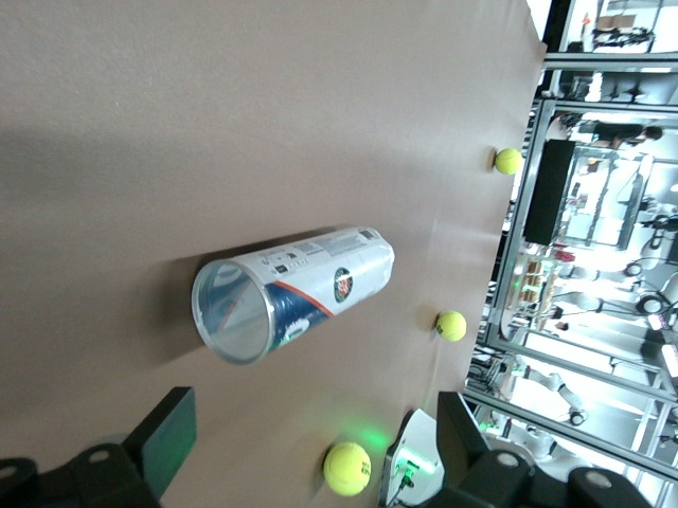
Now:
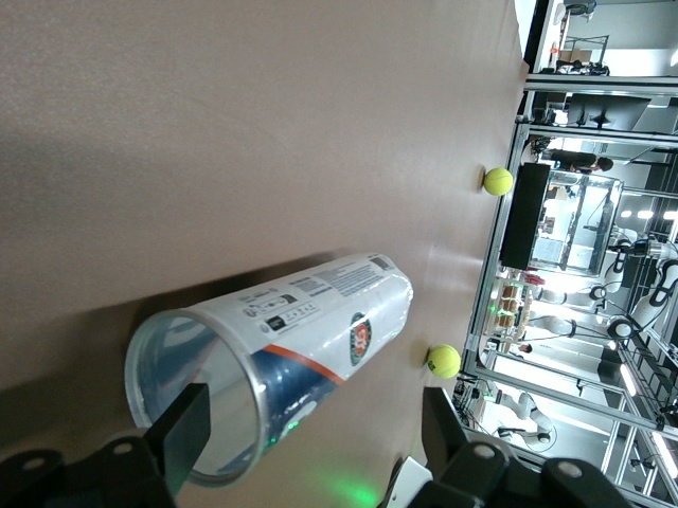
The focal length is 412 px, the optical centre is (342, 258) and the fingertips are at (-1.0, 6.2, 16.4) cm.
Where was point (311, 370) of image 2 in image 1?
[304, 300]
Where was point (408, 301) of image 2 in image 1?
[390, 263]
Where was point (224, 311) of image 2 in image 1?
[250, 261]
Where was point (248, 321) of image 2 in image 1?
[264, 267]
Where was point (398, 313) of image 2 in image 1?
[380, 271]
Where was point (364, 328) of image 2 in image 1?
[347, 278]
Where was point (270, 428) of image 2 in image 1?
[276, 333]
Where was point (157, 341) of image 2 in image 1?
[210, 280]
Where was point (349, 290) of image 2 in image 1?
[336, 252]
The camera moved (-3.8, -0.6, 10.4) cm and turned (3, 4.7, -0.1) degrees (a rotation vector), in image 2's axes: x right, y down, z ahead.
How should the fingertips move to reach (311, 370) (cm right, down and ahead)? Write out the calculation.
In image 1: (304, 300)
Lens distortion: small
With the camera's turn undone = (304, 300) rotated by (-3, -4.7, 0.1) degrees = (269, 322)
Shift in y = 322 - 370 = -48 px
Pixels from centre = 322 - 258 = 64 px
Depth = (focal length × move down - pixels from centre × move ahead) / shift = (412 × (-0.6) - 64 × 10.4) / (-48) = (-247.2 - 665.6) / (-48) = -912.8 / (-48) = 19.0 cm
Right of the camera = (x - centre x) × depth / focal length = (311 - 342) × 19.0 / 412 = -1.4 cm
Down from the camera = (y - centre y) × depth / focal length = (370 - 258) × 19.0 / 412 = 5.2 cm
Offset = (right, down, depth) - fingertips = (-1.4, 5.2, 19.0) - (-1.0, 6.2, 16.4) = (-0.4, -1.0, 2.6) cm
Between the fingers? no
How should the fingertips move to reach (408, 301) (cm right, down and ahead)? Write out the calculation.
In image 1: (390, 263)
Lens distortion: small
With the camera's turn undone = (390, 263) rotated by (-3, -4.7, 0.1) degrees = (356, 285)
Shift in x = 356 - 408 = -52 px
Pixels from centre = 356 - 342 = 14 px
Depth = (focal length × move right - pixels from centre × move ahead) / shift = (412 × (-3.8) - 14 × 10.4) / (-52) = (-1565.6 - 145.6) / (-52) = -1711.2 / (-52) = 32.9 cm
Right of the camera = (x - centre x) × depth / focal length = (408 - 342) × 32.9 / 412 = 5.3 cm
Down from the camera = (y - centre y) × depth / focal length = (301 - 258) × 32.9 / 412 = 3.4 cm
Offset = (right, down, depth) - fingertips = (5.3, 3.4, 32.9) - (-1.0, 6.2, 16.4) = (6.3, -2.8, 16.5) cm
Between the fingers? no
